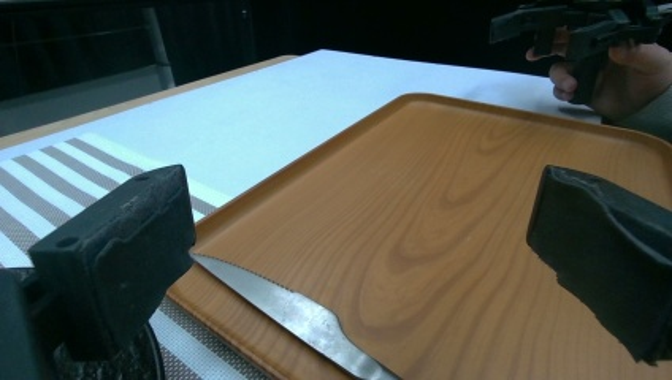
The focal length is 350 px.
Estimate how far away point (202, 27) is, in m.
1.676
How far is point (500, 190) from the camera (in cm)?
26.8
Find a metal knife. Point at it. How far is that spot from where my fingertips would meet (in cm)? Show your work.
Where the fingertips would meet: at (366, 196), depth ≈ 11.2 cm
Metal knife: at (301, 315), depth ≈ 17.3 cm
Forward = object depth − fingertip depth = 17.3 − 11.2 = 6.1 cm
Right of the fingertips ≈ -2.7 cm
Down from the fingertips ≈ 6.1 cm
Straight-line distance = √(forward² + right² + down²) = √(6.1² + (-2.7)² + 6.1²) = 9.0 cm
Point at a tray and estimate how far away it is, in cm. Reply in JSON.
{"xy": [384, 225], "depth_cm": 23.2}
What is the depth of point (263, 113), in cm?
42.2
